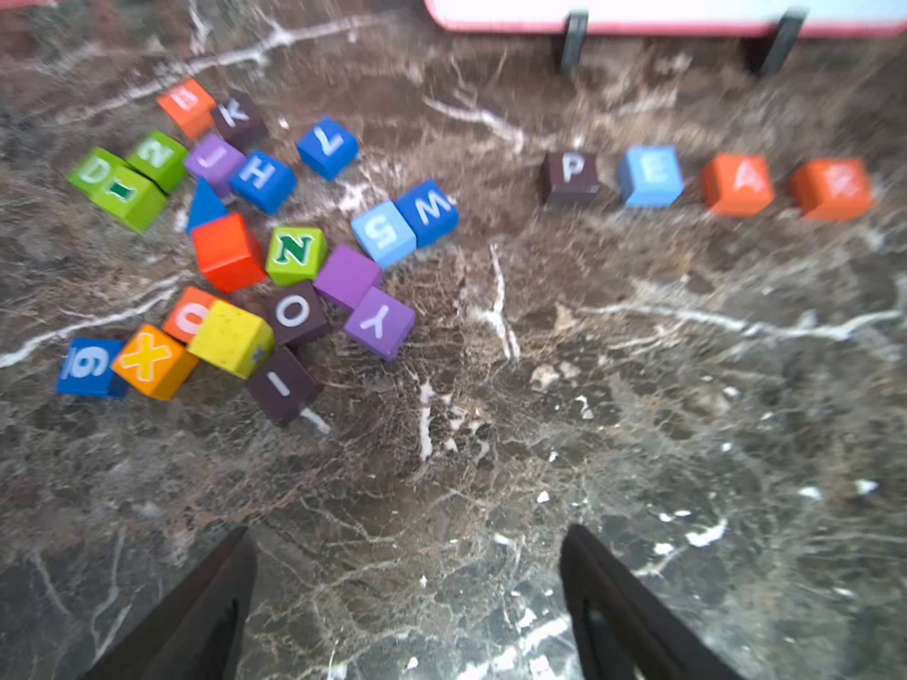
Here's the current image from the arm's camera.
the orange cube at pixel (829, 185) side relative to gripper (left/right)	right
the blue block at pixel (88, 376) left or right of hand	left
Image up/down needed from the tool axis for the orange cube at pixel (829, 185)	up
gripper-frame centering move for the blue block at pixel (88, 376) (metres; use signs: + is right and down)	(-0.17, 0.03)
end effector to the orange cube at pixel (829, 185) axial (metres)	0.18
